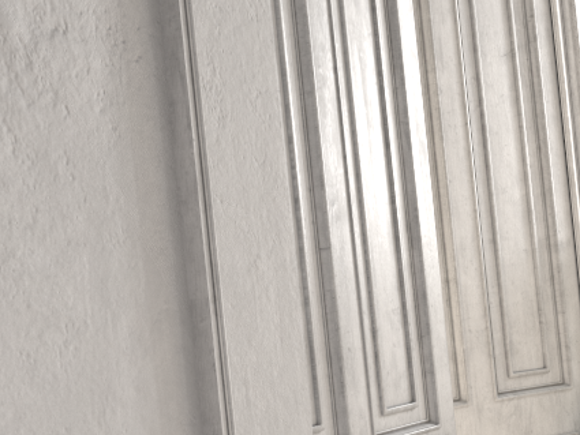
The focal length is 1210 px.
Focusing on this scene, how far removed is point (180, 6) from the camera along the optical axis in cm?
252

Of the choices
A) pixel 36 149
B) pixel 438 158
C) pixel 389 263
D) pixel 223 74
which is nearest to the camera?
pixel 36 149

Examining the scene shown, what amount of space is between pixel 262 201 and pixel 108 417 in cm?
72

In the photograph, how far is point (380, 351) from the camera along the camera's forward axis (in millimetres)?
3171

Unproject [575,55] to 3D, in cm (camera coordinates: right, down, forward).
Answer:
(105, -60, 450)

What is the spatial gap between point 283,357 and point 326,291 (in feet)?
1.00

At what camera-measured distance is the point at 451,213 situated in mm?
4085

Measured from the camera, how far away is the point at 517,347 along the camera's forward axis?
13.8ft

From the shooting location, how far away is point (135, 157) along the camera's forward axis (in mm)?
2412

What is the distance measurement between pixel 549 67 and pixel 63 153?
261 centimetres

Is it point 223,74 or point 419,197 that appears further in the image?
point 419,197

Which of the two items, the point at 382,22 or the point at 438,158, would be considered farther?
the point at 438,158

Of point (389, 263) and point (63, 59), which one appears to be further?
point (389, 263)

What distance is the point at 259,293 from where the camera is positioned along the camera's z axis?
270cm

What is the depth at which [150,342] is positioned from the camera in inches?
93.3

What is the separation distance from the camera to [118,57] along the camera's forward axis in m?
2.41

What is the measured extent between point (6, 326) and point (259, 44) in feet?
3.44

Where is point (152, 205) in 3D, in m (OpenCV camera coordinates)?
(-0.28, -0.02, 2.43)

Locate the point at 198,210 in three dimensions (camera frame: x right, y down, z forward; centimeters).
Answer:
(-19, -1, 248)

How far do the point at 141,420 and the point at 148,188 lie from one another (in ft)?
1.52

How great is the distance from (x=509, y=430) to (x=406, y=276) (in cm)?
104

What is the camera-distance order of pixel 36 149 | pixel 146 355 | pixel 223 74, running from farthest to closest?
pixel 223 74
pixel 146 355
pixel 36 149

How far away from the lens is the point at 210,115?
264 cm
